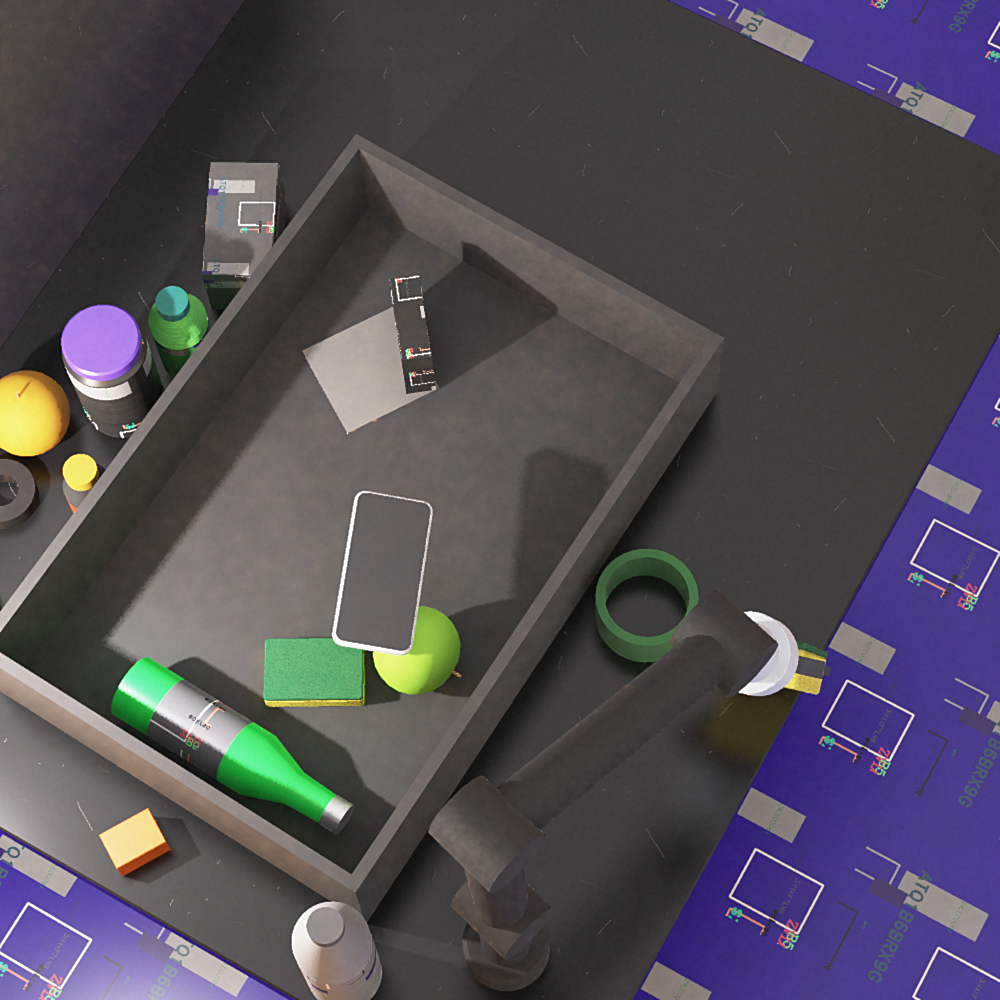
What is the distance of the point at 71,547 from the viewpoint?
224.5 centimetres

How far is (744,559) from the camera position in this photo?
7.660ft

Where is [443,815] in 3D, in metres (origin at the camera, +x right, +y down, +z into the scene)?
(-0.040, 0.223, 1.794)

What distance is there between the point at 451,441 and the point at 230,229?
0.948ft

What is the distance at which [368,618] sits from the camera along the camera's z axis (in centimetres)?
221.9

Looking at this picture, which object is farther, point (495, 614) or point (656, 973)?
point (656, 973)

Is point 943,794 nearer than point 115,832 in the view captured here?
No

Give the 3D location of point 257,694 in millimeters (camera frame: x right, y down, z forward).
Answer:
(-220, 176, 2295)

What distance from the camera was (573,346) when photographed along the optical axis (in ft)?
7.926

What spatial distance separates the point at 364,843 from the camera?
7.354 feet

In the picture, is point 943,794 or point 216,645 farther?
point 943,794

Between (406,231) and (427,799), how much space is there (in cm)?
59.6

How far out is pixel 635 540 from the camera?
7.691 ft

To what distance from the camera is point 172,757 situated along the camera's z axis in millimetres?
2275

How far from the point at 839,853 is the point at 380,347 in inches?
38.47

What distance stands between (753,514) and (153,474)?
0.556m

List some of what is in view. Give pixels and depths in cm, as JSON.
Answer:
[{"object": "sponge", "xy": [313, 673], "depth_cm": 227.6}, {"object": "tile", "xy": [363, 371], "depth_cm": 240.7}]

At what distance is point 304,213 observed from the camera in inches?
92.27
